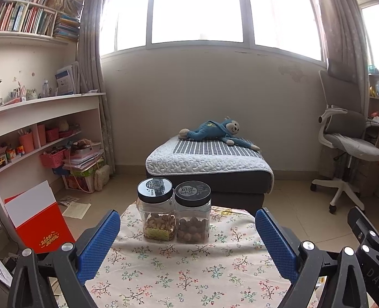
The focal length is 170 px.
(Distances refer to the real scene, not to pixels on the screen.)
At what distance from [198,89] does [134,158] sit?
2.552 feet

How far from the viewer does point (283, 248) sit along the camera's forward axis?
2.76 inches

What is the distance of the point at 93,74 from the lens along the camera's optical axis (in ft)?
3.458

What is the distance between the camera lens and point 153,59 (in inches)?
44.48

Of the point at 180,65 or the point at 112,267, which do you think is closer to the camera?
the point at 112,267

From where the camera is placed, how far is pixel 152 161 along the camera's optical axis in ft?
2.454

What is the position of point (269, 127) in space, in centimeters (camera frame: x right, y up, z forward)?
(62.7, 21.3, 120.2)

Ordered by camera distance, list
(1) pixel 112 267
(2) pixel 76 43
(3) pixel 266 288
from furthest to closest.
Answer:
(2) pixel 76 43, (1) pixel 112 267, (3) pixel 266 288

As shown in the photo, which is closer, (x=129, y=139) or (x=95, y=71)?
(x=95, y=71)

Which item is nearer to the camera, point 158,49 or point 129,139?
point 158,49

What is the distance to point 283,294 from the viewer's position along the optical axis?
0.773 ft

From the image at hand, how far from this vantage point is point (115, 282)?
28.6cm

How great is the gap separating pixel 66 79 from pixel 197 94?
3.476 feet

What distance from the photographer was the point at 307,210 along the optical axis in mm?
879

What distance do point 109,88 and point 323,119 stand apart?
1708mm

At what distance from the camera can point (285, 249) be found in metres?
0.069

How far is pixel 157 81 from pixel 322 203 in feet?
5.064

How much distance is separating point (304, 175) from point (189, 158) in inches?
46.99

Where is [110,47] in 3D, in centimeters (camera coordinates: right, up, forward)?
(-69.5, 95.9, 115.4)

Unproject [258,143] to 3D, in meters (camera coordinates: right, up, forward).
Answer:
(0.546, 0.090, 1.252)

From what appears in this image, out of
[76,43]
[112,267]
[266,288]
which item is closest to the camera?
[266,288]

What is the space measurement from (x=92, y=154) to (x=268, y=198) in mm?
1318

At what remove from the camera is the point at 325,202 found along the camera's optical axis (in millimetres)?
915
